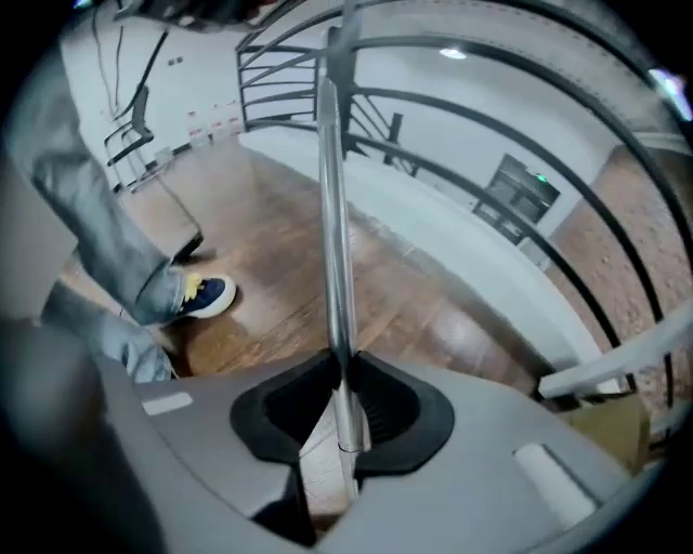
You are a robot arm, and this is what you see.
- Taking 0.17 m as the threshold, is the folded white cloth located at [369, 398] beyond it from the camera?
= No folded white cloth in this image.
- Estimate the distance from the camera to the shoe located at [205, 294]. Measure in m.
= 0.334
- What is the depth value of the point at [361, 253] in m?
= 0.481
